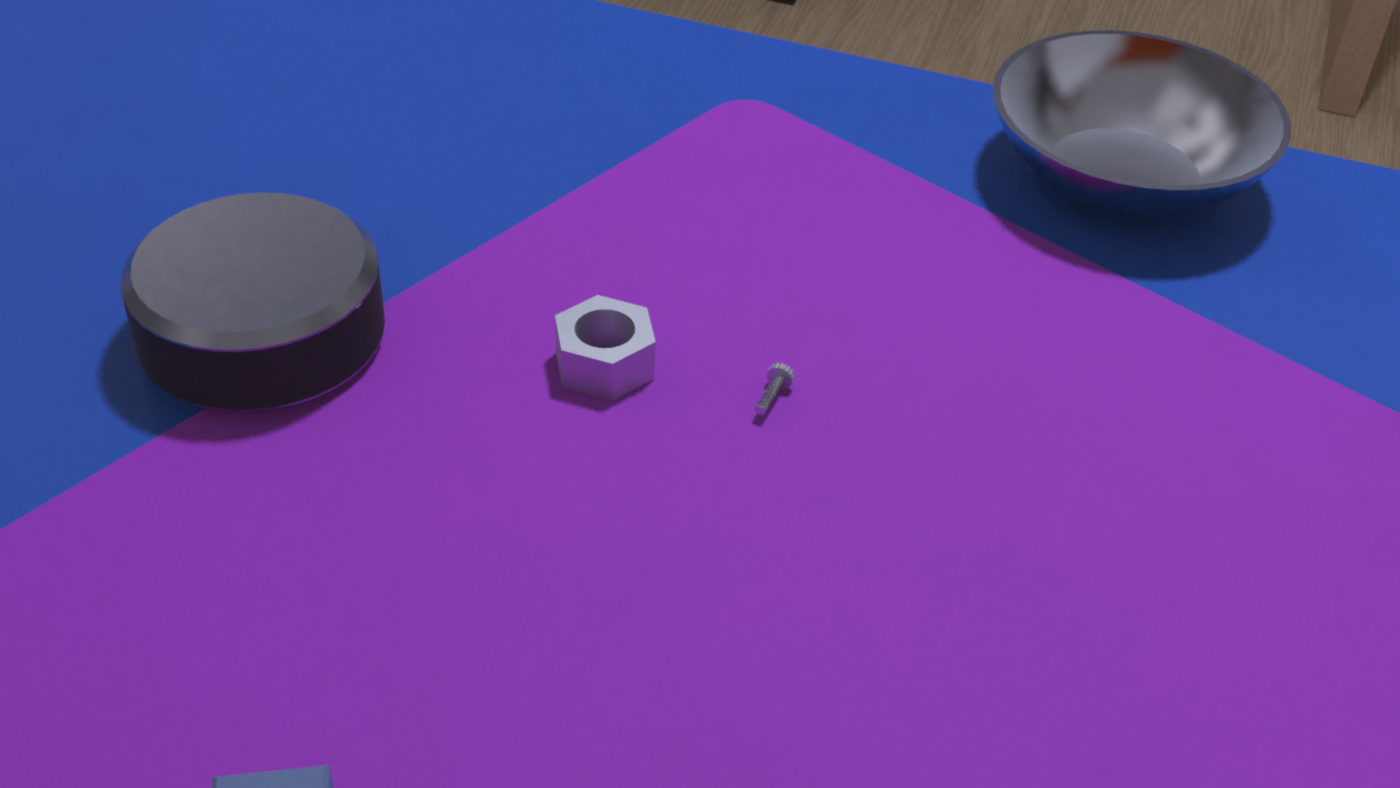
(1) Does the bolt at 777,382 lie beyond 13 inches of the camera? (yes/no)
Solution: Yes.
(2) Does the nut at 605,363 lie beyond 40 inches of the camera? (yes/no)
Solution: No.
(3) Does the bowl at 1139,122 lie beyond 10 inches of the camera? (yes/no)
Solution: Yes.
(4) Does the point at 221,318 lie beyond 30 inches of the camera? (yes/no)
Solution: No.
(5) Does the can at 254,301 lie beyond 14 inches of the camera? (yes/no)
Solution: Yes.
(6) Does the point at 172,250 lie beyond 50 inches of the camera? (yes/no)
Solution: No.
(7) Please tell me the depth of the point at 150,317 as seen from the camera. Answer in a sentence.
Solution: Seen from the camera, the point at 150,317 lies at a depth of 21.1 inches.
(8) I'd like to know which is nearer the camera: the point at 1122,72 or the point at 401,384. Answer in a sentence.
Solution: Out of the point at 1122,72 and the point at 401,384, closest to the camera is the point at 401,384.
